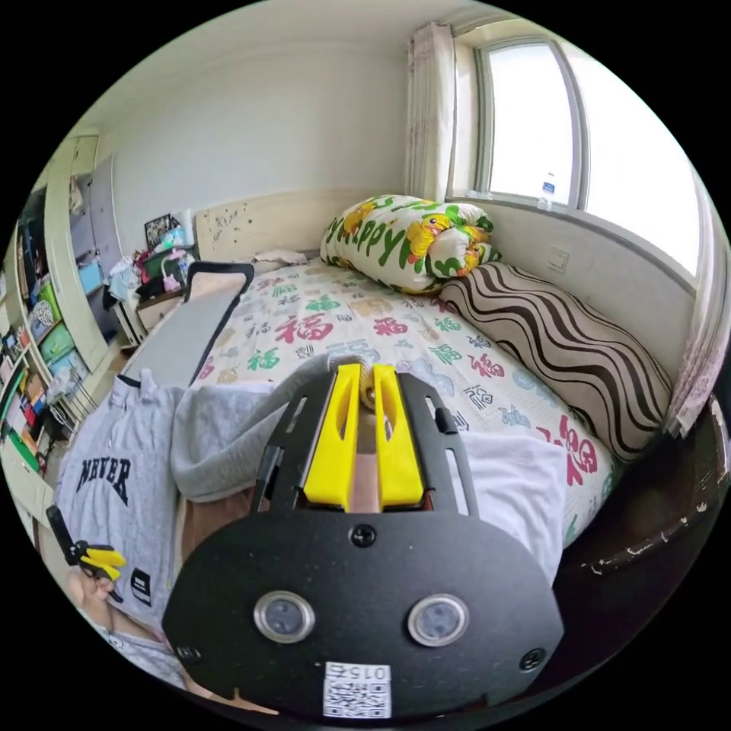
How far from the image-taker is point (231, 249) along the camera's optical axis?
5.092 ft

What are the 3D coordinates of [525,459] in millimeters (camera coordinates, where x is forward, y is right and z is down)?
(284, 267, 149)

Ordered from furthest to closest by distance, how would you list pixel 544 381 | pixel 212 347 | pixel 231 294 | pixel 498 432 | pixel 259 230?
1. pixel 259 230
2. pixel 231 294
3. pixel 212 347
4. pixel 544 381
5. pixel 498 432

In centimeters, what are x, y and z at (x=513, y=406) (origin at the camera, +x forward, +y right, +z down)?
(48.0, 38.3, 9.5)

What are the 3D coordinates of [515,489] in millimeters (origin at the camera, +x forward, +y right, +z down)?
(255, 230, 185)

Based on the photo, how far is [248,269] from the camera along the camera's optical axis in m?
1.33

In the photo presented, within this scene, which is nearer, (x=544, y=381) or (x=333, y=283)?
(x=544, y=381)

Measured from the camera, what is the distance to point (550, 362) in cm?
51.8

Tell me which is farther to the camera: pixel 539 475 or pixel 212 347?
pixel 212 347

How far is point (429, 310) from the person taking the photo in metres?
0.91

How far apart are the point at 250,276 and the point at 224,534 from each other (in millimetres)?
1673

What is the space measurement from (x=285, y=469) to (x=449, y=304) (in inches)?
39.56

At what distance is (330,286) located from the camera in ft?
3.66

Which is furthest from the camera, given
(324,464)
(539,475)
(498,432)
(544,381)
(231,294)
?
(231,294)

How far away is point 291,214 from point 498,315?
1914 millimetres

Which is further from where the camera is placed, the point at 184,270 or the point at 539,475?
the point at 184,270

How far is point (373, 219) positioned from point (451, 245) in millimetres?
480

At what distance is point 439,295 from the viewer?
0.99 meters

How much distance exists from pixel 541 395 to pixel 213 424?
31.00 inches

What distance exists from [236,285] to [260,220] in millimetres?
828

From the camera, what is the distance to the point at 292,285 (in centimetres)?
116.2

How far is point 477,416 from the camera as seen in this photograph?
0.46 meters

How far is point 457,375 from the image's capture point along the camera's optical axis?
0.58 m
